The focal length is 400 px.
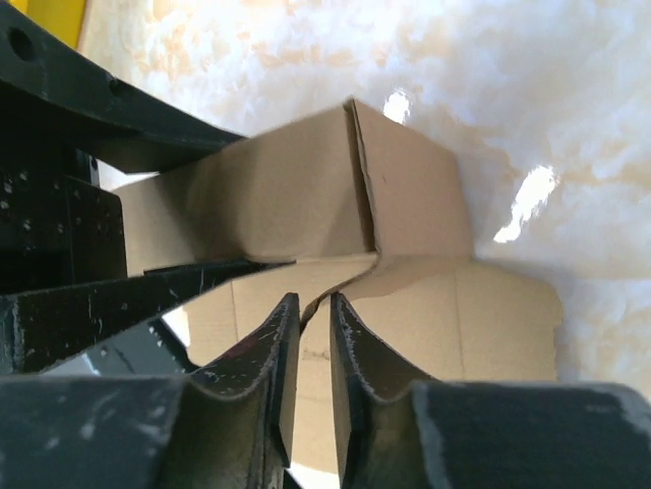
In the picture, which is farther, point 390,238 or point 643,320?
point 643,320

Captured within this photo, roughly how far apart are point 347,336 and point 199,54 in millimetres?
279

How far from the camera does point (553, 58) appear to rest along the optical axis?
0.17 meters

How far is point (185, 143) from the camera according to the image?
0.15m

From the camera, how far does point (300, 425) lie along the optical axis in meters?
0.28

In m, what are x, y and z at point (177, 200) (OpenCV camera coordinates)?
(-0.069, -0.022, 0.185)

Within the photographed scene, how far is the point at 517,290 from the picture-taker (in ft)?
0.61

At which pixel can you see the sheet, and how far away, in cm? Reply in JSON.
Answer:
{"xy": [488, 326], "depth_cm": 19.5}

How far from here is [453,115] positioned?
19.5 centimetres

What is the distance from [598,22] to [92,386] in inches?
8.10

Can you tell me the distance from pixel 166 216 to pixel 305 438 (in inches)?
7.13

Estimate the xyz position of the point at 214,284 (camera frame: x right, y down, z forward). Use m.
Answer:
(-0.043, 0.014, 0.154)

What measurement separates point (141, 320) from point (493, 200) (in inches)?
6.24

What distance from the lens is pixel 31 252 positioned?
11.9 cm

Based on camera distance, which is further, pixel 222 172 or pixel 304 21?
pixel 304 21

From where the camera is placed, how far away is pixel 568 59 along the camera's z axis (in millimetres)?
165

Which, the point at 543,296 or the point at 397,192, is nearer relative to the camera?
the point at 397,192

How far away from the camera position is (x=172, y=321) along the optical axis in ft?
1.18
